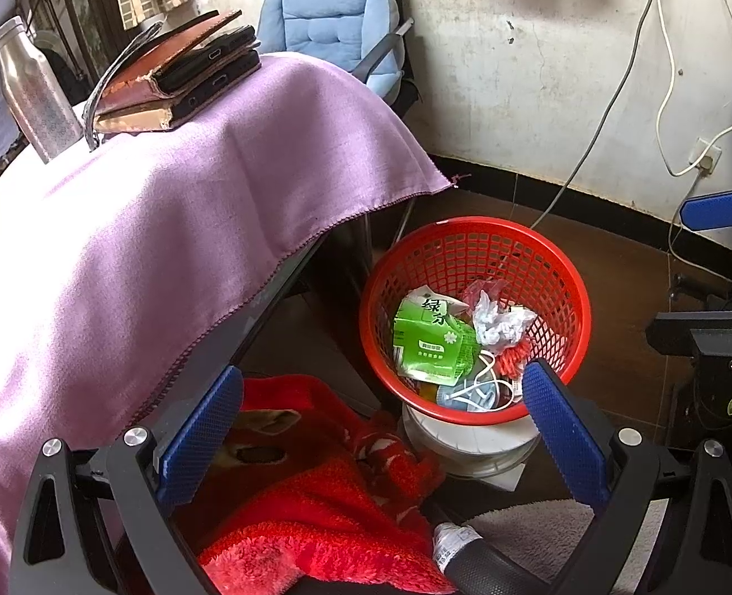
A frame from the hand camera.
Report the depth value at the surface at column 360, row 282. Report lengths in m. About 0.365 metres
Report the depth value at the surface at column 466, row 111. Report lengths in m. About 0.881 metres
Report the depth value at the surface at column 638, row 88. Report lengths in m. About 0.526 metres
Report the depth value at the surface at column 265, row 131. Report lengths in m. About 0.166 metres
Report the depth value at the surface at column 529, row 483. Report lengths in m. About 0.580 metres
